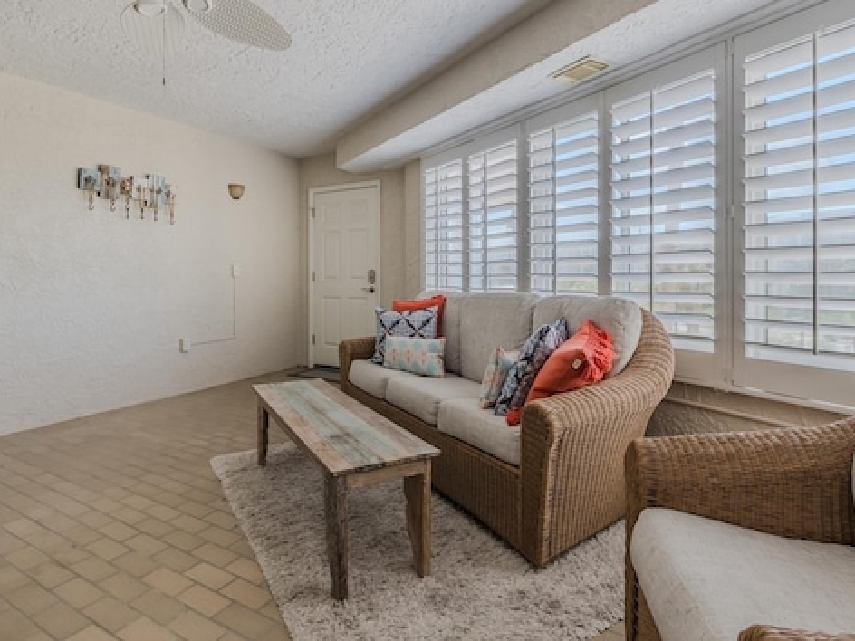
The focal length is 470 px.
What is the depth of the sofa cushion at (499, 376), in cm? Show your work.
Opposite edges: (513, 349), (482, 407)
True span ~ 31.4 cm
Span in pixels = sqrt((513 - 482)**2 + (407 - 349)**2) = 66 px
Distance = focal length * true span / span in pixels = 470 * 31.4 / 66 = 223.6 cm
